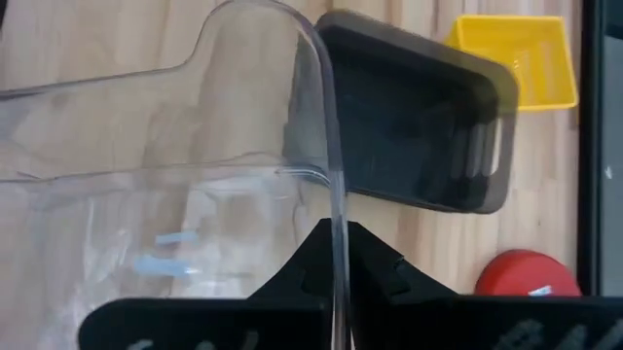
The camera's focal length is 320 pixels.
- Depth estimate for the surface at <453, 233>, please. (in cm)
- That's 40 centimetres.
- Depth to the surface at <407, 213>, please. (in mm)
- Its depth is about 387 millimetres.
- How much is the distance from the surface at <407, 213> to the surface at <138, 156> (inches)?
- About 12 inches, straight-line.
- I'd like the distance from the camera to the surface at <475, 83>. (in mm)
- Looks like 315 millimetres.
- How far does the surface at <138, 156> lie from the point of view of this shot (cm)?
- About 33 centimetres.
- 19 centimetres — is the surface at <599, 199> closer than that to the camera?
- Nope.
